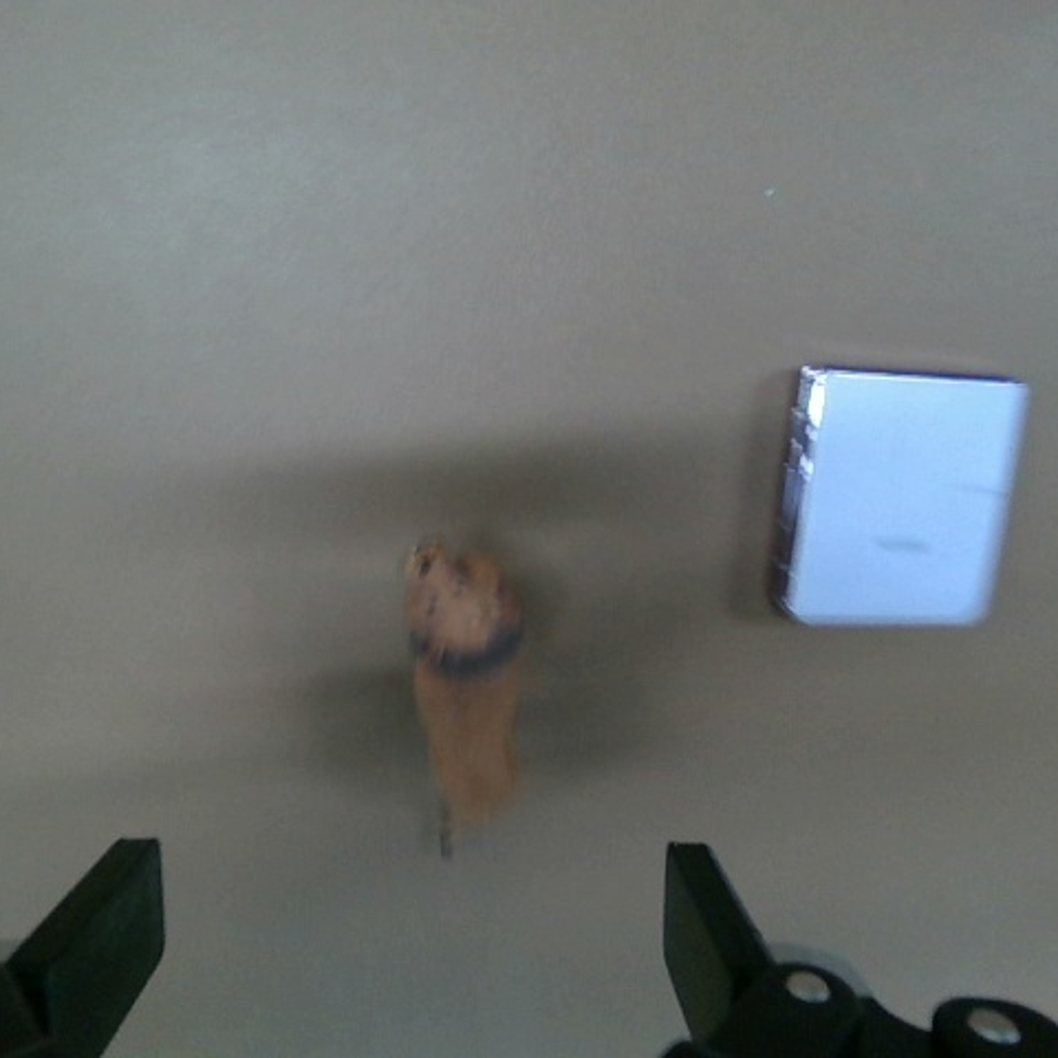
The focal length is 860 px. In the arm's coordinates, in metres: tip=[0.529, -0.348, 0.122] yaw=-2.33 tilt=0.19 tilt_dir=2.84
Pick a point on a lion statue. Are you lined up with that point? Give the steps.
Lion statue: at (468, 697)
Going straight down, the gripper lands at: (405, 631)
Error right in the picture: about 0.017 m
Error up in the picture: about -0.002 m
Picture right, in the arm's axes = (cos(yaw), sin(yaw)) = (cos(-2.33), sin(-2.33)) = (-0.688, -0.725)
Picture up, in the arm's axes = (-sin(yaw), cos(yaw)) = (0.725, -0.688)
Move = error right * picture right + error up * picture up = 0.017 * (-0.688, -0.725) + (-0.002) * (0.725, -0.688) = (-0.013, -0.011) m
Goal = tip + move = (0.529, -0.348) + (-0.013, -0.011) = (0.516, -0.359) m
Length of the move = sqrt((-0.013)^2 + (-0.011)^2) = 0.017 m
Lined up (within 0.02 m)? 0.017 < 0.02, so yes
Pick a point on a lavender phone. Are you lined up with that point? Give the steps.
Lavender phone: at (900, 499)
Going straight down, the gripper lands at: (405, 631)
Error right in the picture: about 0.159 m
Error up in the picture: about 0.042 m
Picture right, in the arm's axes = (cos(yaw), sin(yaw)) = (cos(-2.33), sin(-2.33)) = (-0.688, -0.725)
Picture up, in the arm's axes = (-sin(yaw), cos(yaw)) = (0.725, -0.688)
Move = error right * picture right + error up * picture up = 0.159 * (-0.688, -0.725) + 0.042 * (0.725, -0.688) = (-0.079, -0.144) m
Goal = tip + move = (0.529, -0.348) + (-0.079, -0.144) = (0.450, -0.492) m
Length of the move = sqrt((-0.079)^2 + (-0.144)^2) = 0.164 m
Lined up (within 0.02 m)? 0.164 >= 0.02, so no
